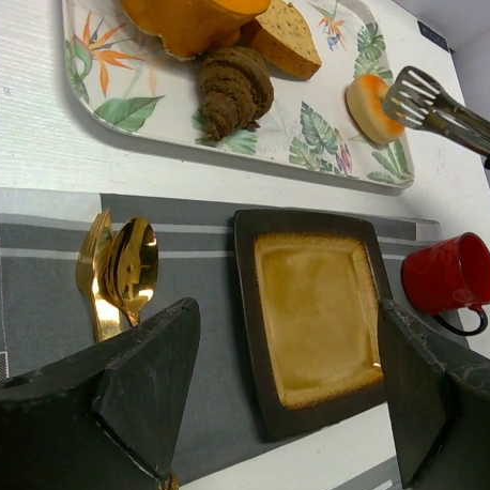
**Cutting a strip off one side of this photo to lose the cutlery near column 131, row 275 but keep the red cup, which side should I cut, right or left?**
left

**If the image were cropped to keep only x < width / 2, would the red cup be cut out?**
yes

**Which of the red cup or the cutlery could the wrist camera touch with a longer straight move?**
the red cup

